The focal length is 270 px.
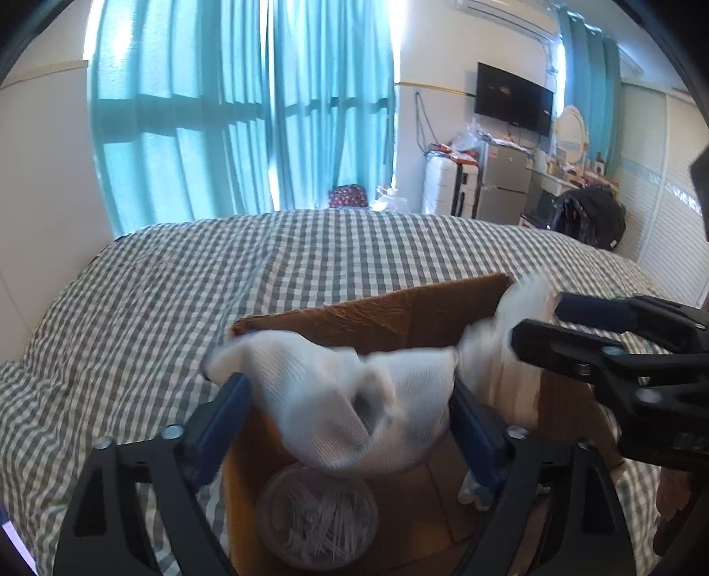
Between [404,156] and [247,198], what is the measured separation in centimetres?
116.6

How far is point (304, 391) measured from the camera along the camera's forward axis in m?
0.090

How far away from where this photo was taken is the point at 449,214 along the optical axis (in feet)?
5.258

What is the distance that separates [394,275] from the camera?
34.2 cm

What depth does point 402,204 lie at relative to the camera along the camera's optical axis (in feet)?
4.864

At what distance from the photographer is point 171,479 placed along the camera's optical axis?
0.160 feet

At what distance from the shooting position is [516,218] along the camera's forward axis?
159.2 centimetres

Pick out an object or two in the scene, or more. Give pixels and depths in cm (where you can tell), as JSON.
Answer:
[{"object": "white knit cloth", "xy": [350, 399], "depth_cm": 9.1}, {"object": "brown cardboard box", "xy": [390, 311], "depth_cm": 19.0}, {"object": "small fridge", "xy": [505, 187], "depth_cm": 146.6}, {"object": "grey-and-white checked bed", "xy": [222, 275], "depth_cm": 36.2}, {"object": "wall TV", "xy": [514, 98]}]

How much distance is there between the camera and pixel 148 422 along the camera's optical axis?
0.624ft

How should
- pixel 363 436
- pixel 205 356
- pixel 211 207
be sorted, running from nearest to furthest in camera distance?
pixel 363 436 < pixel 205 356 < pixel 211 207

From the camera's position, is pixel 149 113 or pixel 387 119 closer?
pixel 149 113

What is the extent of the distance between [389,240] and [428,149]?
5.773ft

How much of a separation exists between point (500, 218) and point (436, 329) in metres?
1.817

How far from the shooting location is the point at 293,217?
0.460 m

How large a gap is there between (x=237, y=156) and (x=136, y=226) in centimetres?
76.1

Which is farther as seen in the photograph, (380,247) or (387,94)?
(387,94)

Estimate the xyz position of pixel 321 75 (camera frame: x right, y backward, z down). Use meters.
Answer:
(-0.164, -1.468, -1.667)

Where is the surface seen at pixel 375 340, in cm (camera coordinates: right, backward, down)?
(2.4, -20.4, 2.8)
